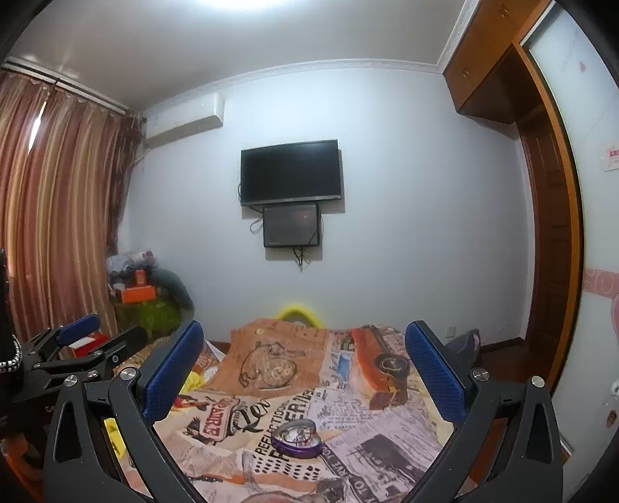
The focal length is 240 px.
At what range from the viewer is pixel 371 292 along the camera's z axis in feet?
5.30

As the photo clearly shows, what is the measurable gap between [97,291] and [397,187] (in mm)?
2419

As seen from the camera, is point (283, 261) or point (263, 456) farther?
point (283, 261)

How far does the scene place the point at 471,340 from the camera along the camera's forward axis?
130.0 centimetres

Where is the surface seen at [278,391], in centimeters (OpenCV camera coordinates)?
(-9.7, 44.8, 66.8)

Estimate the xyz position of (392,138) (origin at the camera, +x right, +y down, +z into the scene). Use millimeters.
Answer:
(616, -834, 1551)

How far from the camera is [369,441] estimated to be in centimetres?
35.4

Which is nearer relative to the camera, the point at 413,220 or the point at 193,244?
the point at 413,220

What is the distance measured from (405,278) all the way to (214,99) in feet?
6.74

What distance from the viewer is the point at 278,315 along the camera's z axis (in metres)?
1.67

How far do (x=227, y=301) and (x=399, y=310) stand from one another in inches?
50.49

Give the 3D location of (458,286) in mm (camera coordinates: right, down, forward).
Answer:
(1113, 257, 1525)

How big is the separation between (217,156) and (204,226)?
57.9cm

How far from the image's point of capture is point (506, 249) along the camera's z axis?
1449 millimetres

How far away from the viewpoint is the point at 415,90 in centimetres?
150.0

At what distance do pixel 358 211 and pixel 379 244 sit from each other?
0.867 ft

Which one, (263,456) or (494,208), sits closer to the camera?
(263,456)

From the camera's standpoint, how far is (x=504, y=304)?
1.47m

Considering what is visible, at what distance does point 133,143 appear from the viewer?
5.747 ft

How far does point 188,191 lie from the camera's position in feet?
5.83

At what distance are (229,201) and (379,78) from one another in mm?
1591
